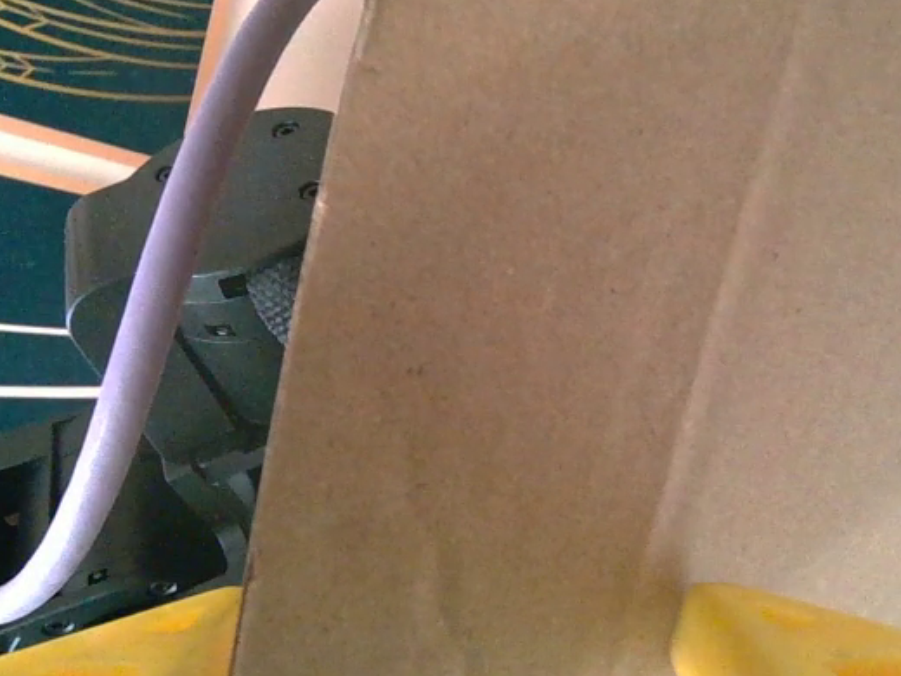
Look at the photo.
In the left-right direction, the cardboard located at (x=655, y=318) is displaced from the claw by 0.021 metres to the right.
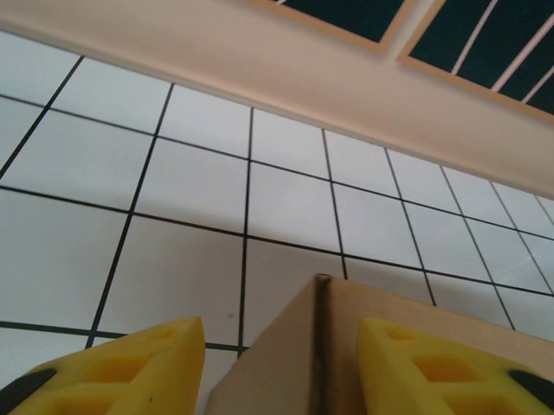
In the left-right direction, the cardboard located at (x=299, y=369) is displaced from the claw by 0.006 metres to the right.
